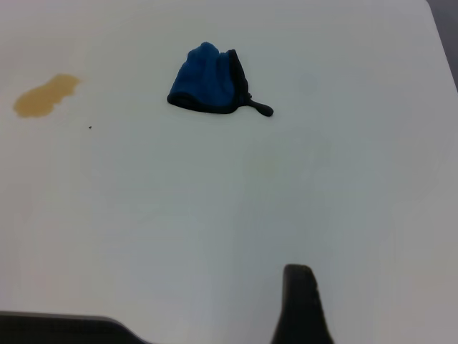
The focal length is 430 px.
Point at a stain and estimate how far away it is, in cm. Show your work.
Pixel: (37, 103)
Opposite edges: (17, 114), (78, 80)
Apparent size = √((78 − 17)² + (114 − 80)²) = 70 px
Physical size ≈ 9.6 cm
Distance from the camera = focal length × physical size ÷ apparent size = 430 × 9.6 ÷ 70 = 59.0 cm
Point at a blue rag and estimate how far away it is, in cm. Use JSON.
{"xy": [210, 84], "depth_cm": 62.0}
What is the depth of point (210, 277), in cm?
48.3
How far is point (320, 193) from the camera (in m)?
0.55
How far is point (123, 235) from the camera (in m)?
0.51
